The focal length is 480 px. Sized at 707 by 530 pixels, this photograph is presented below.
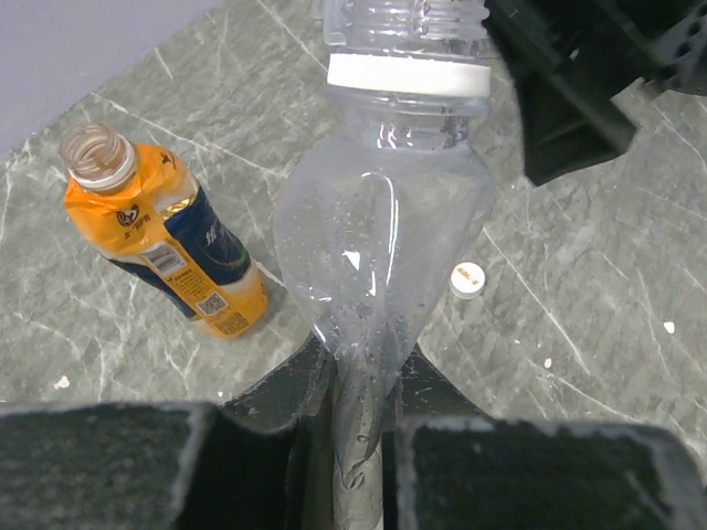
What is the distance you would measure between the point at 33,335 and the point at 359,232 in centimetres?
44.9

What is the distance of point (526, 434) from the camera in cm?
3.3

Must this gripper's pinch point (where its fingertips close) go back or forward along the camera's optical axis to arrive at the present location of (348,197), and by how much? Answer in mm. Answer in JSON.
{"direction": "back", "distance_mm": 57}

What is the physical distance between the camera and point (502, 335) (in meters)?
0.384

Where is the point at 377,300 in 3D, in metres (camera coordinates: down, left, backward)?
(0.007, -0.005, -0.092)

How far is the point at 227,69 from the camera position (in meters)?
0.566

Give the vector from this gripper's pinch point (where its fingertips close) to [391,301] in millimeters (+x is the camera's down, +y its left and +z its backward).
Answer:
(-11, -2, 58)

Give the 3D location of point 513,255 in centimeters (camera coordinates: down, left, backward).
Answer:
(-0.8, -14.2, -41.5)

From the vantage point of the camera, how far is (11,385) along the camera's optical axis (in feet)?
1.291

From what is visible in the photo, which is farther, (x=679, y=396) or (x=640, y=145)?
(x=640, y=145)

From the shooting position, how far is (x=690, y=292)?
1.244ft

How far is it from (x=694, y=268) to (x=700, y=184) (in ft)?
0.306

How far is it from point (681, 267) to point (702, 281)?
19mm

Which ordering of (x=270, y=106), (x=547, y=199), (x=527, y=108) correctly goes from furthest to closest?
(x=270, y=106)
(x=547, y=199)
(x=527, y=108)

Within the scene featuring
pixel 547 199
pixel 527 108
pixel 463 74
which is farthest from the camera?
pixel 547 199

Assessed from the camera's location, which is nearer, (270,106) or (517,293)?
(517,293)

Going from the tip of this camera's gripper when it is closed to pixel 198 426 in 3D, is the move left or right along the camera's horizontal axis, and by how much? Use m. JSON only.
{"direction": "left", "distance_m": 0.017}

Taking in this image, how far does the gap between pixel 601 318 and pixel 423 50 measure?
364mm

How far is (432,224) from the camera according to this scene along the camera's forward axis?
88 mm

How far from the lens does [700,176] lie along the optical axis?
42.8cm

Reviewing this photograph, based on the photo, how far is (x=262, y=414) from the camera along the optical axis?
0.244 ft

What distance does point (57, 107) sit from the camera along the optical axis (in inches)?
21.92

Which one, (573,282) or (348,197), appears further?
(573,282)

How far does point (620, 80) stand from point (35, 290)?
495 millimetres

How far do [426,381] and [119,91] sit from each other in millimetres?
597

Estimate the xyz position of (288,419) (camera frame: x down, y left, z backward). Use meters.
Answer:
(0.023, 0.009, -0.071)

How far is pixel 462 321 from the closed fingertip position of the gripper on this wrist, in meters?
0.260
